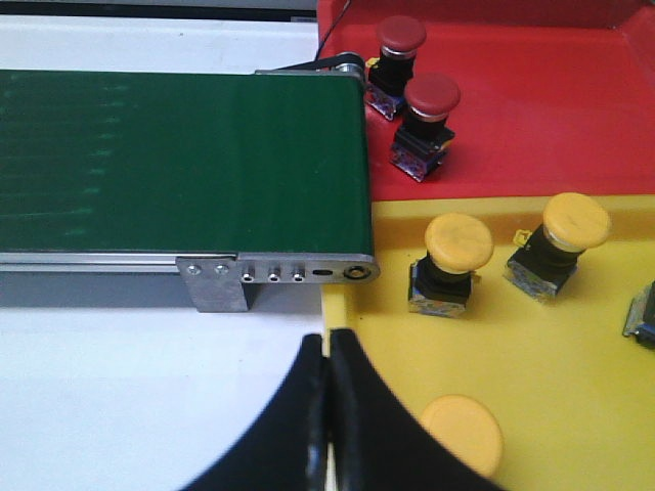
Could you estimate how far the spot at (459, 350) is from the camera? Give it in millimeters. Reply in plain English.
The range from the camera to the spot at (459, 350) is 324 mm.
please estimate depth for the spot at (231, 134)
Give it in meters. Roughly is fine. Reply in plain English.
The spot at (231, 134) has a depth from the camera of 0.33 m.
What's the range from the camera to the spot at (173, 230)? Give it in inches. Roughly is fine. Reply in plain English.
In camera coordinates, the spot at (173, 230) has a depth of 11 in.
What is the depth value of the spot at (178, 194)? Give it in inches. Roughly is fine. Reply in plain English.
Seen from the camera, the spot at (178, 194) lies at a depth of 12 in.
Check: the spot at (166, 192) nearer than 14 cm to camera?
no
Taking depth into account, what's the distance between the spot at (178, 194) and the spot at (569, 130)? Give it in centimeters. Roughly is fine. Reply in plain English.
The real-world distance between the spot at (178, 194) and the spot at (569, 130) is approximately 34 cm.
